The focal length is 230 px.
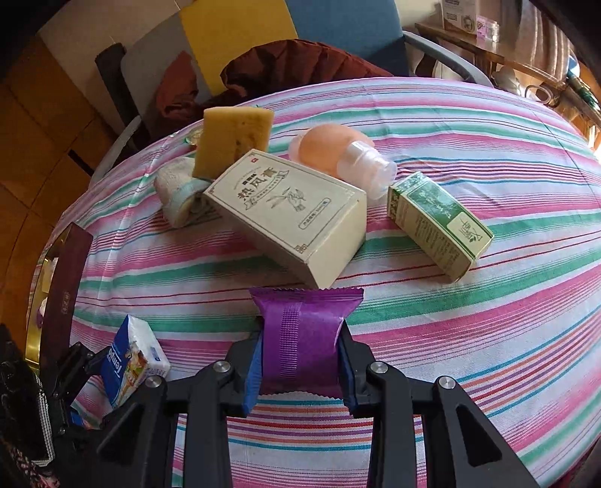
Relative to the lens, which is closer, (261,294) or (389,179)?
(261,294)

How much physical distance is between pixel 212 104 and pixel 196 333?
625 mm

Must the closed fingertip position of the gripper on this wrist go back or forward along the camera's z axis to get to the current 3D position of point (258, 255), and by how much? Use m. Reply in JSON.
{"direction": "forward", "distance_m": 0.043}

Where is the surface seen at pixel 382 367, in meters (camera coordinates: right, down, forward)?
(0.032, 0.039, 0.076)

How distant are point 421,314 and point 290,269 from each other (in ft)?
0.285

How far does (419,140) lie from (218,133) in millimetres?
190

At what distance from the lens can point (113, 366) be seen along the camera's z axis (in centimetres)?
12.4

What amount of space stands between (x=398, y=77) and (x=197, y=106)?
0.525 m

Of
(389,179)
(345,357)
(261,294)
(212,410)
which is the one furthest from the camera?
(389,179)

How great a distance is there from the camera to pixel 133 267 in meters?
0.205

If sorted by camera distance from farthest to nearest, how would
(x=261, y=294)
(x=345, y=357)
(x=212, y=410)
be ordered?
1. (x=261, y=294)
2. (x=345, y=357)
3. (x=212, y=410)

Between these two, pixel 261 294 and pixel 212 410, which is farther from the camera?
pixel 261 294

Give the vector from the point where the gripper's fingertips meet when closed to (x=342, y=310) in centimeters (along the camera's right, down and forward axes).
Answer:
(1.9, -1.4, -2.6)

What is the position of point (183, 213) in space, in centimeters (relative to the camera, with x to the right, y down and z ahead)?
(-10.5, -4.5, 18.9)

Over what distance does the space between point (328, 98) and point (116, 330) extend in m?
0.380

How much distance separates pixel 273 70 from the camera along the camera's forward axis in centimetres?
37.0

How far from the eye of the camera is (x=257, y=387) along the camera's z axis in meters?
0.082

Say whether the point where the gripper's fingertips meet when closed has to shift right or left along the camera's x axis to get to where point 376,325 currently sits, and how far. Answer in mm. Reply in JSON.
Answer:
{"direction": "right", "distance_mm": 46}

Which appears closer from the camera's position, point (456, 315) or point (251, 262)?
point (456, 315)

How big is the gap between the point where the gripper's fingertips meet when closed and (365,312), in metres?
0.041

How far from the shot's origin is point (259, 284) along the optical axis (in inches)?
6.34

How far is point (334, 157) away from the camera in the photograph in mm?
159

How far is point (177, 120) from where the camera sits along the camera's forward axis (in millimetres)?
508

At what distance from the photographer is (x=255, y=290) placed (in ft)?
0.385

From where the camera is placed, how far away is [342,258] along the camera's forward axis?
0.137 meters

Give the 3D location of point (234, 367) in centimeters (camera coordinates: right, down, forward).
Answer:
(-2.4, 4.0, 7.8)

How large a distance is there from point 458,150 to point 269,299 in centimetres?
22.6
